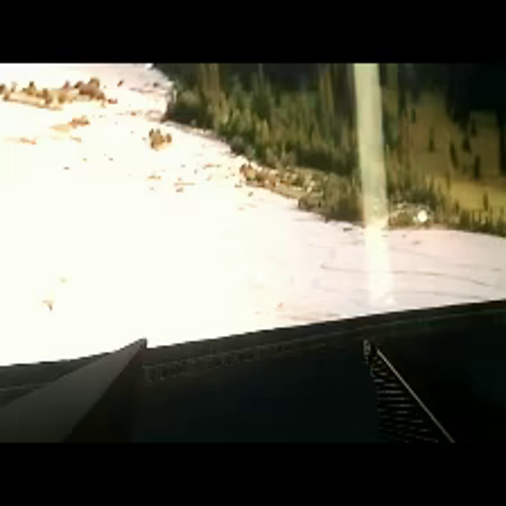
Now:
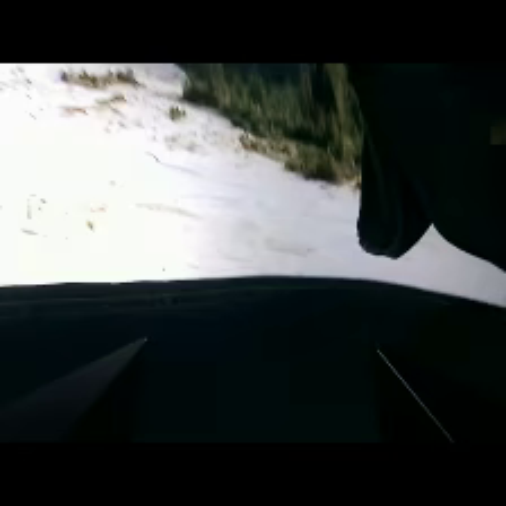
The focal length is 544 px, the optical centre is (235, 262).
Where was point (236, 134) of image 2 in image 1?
[236, 164]
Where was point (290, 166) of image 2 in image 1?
[305, 203]
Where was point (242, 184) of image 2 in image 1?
[244, 227]
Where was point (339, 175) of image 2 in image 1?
[367, 212]
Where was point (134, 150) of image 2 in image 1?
[102, 187]
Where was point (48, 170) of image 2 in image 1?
out of view
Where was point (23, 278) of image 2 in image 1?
out of view
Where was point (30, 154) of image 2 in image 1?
out of view
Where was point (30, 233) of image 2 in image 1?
out of view
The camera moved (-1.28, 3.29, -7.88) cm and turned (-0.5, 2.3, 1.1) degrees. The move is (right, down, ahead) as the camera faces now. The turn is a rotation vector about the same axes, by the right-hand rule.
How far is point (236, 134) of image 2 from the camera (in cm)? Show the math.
Match in image 1: (236, 164)
Lens distortion: small
Corrected for the turn = (236, 164) rotated by (0.5, -2.3, -1.1) degrees = (212, 159)
Disparity in y = 159 - 134 = 25 px
Pixels from centre = 159 - 262 = -103 px
Depth = (focal length × move down - pixels from centre × move ahead) / disparity = (544 × 3.29 - (-103) × (-7.88)) / 25 = (1789.76 - 811.64) / 25 = 978.12 / 25 = 39.1 cm
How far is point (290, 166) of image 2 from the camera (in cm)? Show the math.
Match in image 1: (305, 203)
Lens distortion: small
Corrected for the turn = (305, 203) rotated by (0.5, -2.3, -1.1) degrees = (282, 197)
Disparity in y = 197 - 166 = 31 px
Pixels from centre = 197 - 262 = -65 px
Depth = (focal length × move down - pixels from centre × move ahead) / disparity = (544 × 3.29 - (-65) × (-7.88)) / 31 = (1789.76 - 512.2) / 31 = 1277.56 / 31 = 41.2 cm
